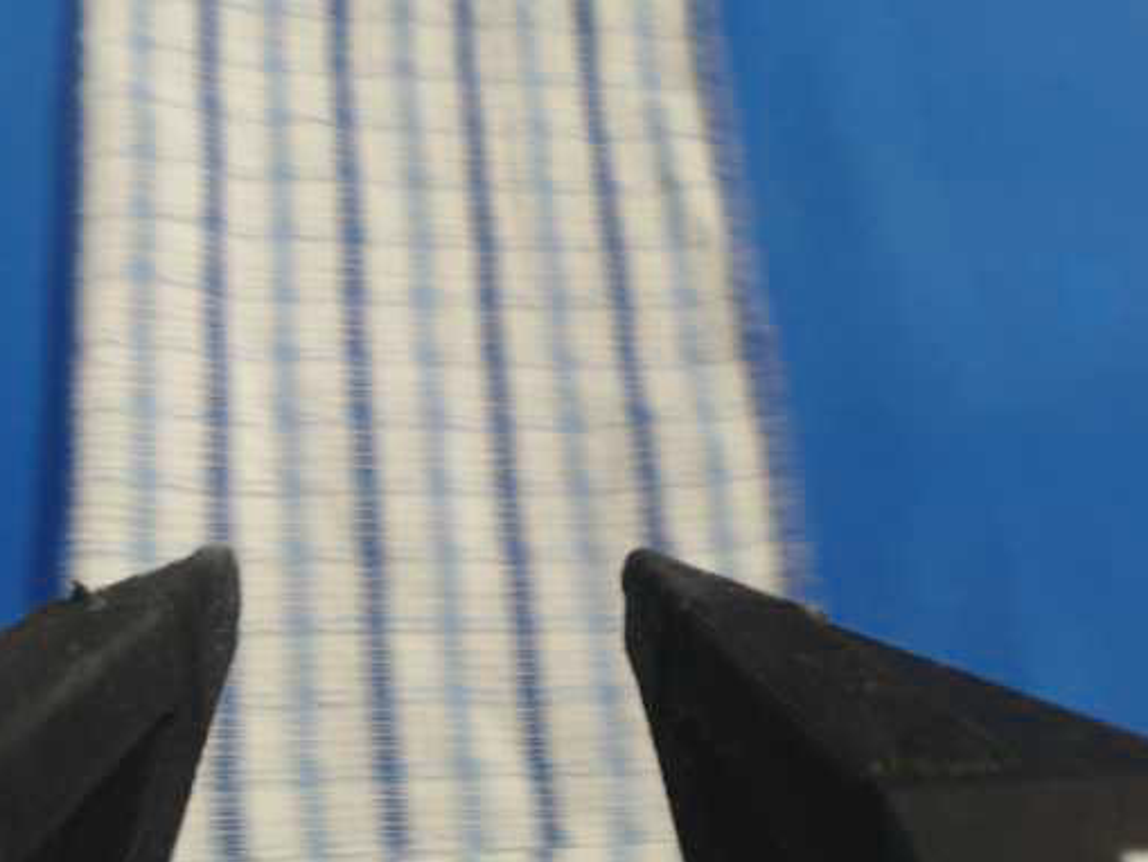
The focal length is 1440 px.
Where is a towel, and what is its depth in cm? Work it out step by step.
Location: (422, 405)
Opposite edges: (73, 491), (786, 491)
Apparent size = 786 - 73 = 713 px
Physical size ~ 13.7 cm
Distance from the camera = focal length * physical size / apparent size = 1440 * 13.7 / 713 = 27.7 cm
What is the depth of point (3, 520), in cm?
25.5
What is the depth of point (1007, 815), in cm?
8.9
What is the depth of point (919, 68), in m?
0.331
